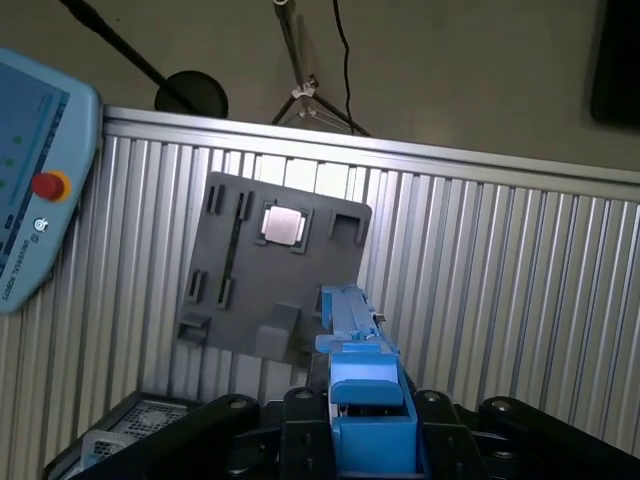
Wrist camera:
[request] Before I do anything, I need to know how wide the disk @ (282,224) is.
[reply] Approximately 5.1 cm.
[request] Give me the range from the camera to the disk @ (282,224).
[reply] Approximately 47.9 cm.
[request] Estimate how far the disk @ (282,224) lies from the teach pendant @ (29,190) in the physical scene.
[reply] Approximately 30.4 cm.
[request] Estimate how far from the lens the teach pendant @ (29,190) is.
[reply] Approximately 46.6 cm.
